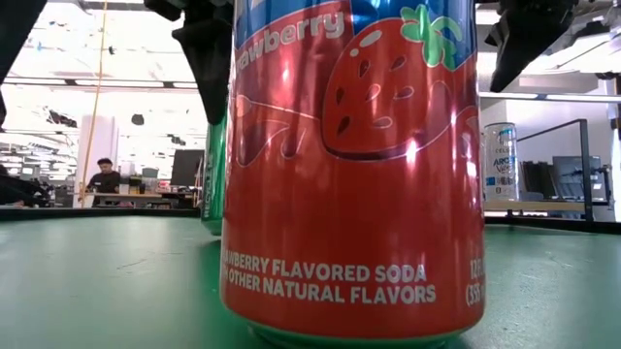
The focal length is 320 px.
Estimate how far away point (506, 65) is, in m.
0.332
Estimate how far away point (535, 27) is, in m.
0.318
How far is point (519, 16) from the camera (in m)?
0.312
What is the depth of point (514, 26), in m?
0.318
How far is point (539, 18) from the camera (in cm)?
30.1
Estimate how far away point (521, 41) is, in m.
0.324
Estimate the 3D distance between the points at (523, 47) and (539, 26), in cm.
2.2
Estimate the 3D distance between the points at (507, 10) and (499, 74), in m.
0.061
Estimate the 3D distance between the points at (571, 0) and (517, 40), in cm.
4.9
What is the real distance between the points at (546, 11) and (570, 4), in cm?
1.8
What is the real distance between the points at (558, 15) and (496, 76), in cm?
7.0
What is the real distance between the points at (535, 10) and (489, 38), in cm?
10.9
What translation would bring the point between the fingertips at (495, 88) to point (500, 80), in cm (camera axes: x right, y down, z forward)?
0.0, -0.6, -0.9
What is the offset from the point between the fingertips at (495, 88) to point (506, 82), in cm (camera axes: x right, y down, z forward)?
0.5, -0.3, -1.0
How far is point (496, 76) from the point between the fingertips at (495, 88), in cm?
1.5
